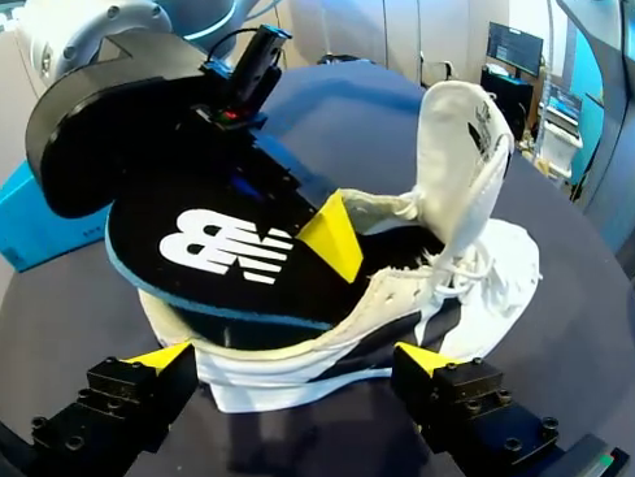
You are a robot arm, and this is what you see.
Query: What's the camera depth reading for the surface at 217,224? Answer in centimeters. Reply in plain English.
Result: It's roughly 10.6 cm from the lens.
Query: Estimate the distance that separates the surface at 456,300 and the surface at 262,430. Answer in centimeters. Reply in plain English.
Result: approx 15.4 cm
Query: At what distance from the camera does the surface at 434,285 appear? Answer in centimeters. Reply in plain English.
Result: It's about 11.8 cm away.
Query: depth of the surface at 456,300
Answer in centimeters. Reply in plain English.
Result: Maybe 14.4 cm.
